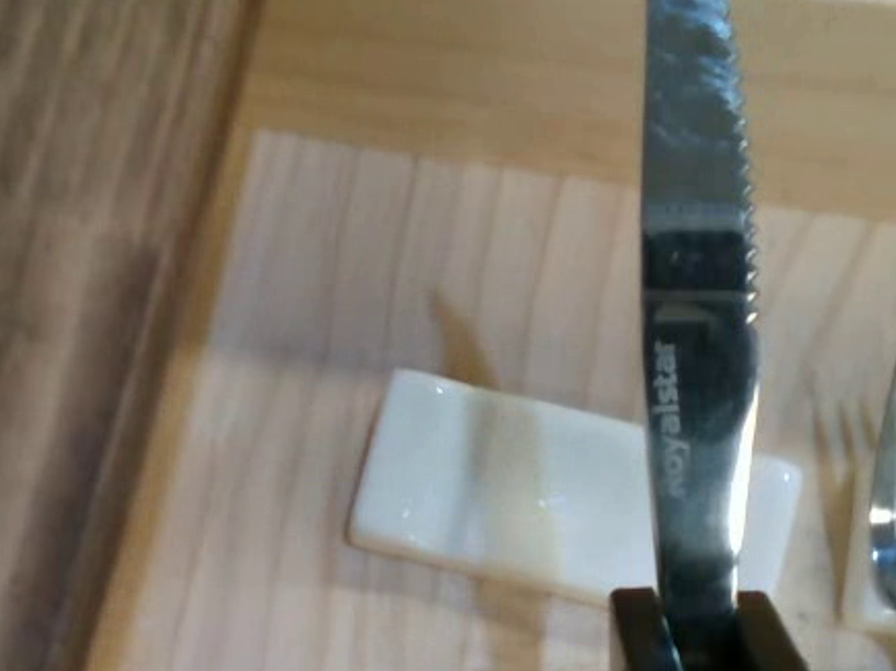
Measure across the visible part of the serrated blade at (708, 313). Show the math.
Real size ≈ 1.4 cm
Endpoints: (644, 315), (753, 312)
Size in pixels = √((753 − 644)² + (315 − 312)²) = 109 px
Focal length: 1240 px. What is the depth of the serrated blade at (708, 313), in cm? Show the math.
Distance from the camera = focal length × real size ÷ size in pixels = 1240 × 1.4 ÷ 109 = 15.9 cm
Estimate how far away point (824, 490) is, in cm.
31.3
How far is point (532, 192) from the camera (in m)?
0.34
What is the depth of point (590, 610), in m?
0.31
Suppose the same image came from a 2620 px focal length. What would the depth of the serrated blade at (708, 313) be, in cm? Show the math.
Distance from the camera = focal length × real size ÷ size in pixels = 2620 × 1.4 ÷ 109 = 33.7 cm
